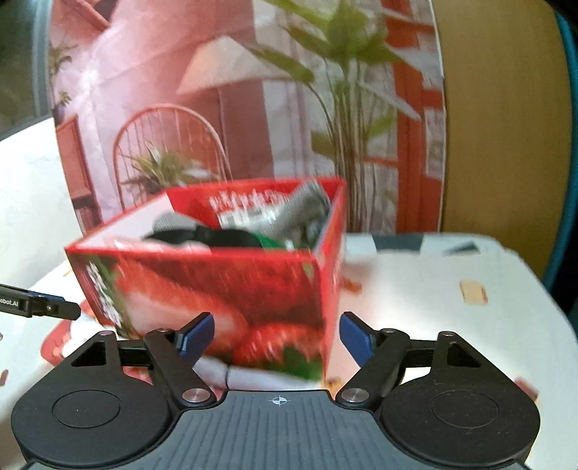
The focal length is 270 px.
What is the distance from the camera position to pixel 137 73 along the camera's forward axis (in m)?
0.553

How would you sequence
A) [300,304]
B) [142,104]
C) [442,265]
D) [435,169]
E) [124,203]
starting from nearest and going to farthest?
[300,304] → [442,265] → [435,169] → [142,104] → [124,203]

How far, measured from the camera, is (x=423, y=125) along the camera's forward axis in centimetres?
46.6

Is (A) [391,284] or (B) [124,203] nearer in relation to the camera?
(A) [391,284]

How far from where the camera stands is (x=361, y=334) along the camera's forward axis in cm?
9.9

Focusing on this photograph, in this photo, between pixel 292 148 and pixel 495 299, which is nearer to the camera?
pixel 495 299

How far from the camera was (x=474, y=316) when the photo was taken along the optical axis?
262 mm

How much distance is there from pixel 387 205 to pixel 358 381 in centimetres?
57.7

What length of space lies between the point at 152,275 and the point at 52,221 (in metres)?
1.182

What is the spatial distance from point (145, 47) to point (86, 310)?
67.6 cm

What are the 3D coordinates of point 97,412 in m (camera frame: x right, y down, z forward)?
(-0.040, 0.036, 0.042)

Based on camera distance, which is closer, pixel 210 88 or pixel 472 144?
pixel 472 144

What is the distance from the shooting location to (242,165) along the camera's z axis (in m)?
0.629

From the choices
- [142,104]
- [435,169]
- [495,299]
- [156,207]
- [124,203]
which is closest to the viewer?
[495,299]

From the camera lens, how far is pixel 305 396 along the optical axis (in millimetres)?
58

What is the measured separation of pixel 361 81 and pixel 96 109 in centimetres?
78.3

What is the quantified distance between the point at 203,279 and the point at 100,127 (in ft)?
2.673

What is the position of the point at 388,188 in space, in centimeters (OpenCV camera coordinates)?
(24.6, -14.2, 55.5)

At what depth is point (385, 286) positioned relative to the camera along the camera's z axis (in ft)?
1.145

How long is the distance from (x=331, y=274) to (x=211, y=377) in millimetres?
146

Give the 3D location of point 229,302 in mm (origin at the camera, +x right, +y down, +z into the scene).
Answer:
(-36, 38, 198)

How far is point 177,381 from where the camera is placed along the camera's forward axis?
6.1 centimetres

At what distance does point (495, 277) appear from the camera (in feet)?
1.029
